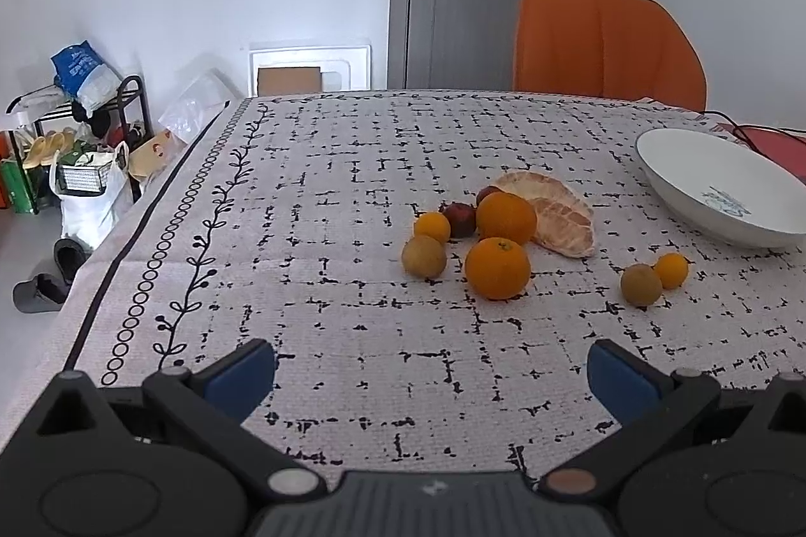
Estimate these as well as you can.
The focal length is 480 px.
1. is the white plate at (741, 198) left or right of the brownish round fruit at (461, 215) in this picture?
right
2. Relative position in the image: is the white plate at (741, 198) right or left of the brownish-yellow round fruit at (422, 252)?
right
3. Is a finger opening of 7 cm too small for the brownish-yellow round fruit at (422, 252)? Write 1 for yes and 0 for no.
0
